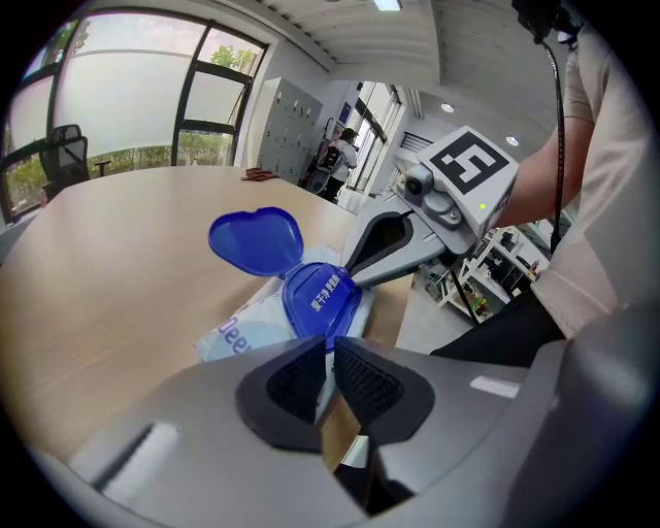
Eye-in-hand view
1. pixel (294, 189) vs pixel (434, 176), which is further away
Pixel (294, 189).
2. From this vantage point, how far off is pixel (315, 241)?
0.340 m.
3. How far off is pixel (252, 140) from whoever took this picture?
1.769 m.
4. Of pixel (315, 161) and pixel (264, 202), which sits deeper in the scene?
Pixel (315, 161).
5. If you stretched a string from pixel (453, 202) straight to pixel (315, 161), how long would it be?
3.575 m.
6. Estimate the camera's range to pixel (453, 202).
0.115 m.
